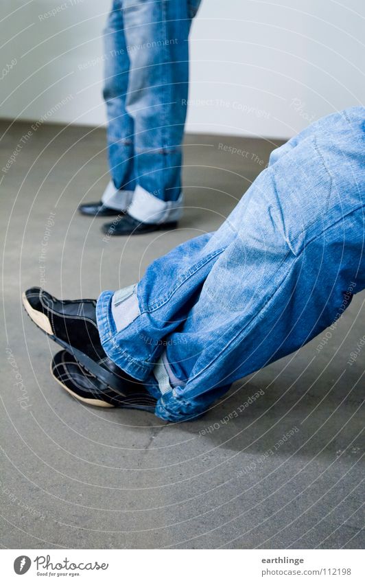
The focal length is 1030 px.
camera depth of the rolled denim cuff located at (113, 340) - 1.77 meters
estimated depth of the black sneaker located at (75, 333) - 1.86 meters
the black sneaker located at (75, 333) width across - 0.09 meters
